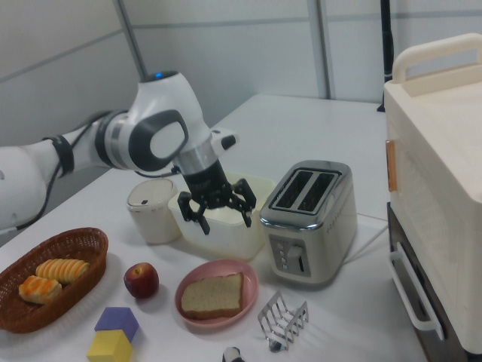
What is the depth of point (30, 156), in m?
0.591
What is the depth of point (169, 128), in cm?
71.8
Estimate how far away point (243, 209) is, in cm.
88.9
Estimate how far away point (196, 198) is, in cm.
89.0
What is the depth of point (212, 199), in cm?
88.6
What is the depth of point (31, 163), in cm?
57.9
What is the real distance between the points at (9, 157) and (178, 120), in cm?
26.2
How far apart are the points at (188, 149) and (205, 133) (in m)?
0.043
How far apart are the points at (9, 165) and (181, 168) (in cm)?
31.6
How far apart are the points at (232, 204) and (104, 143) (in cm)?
27.1
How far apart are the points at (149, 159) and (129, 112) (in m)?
0.084
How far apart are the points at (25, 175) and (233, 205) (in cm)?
41.0
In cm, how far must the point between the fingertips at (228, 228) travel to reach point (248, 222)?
5.1
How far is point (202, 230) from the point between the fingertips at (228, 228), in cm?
5.5
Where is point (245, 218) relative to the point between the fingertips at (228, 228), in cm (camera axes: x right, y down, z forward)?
3.5, -2.3, -3.6
